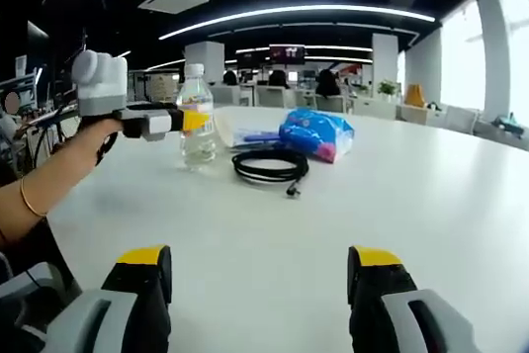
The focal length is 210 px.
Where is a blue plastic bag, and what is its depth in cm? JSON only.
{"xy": [309, 132], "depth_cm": 41.2}
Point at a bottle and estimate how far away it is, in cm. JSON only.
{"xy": [195, 97], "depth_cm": 30.0}
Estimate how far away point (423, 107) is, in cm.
256.9
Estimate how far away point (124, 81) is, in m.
0.20
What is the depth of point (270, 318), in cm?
11.5
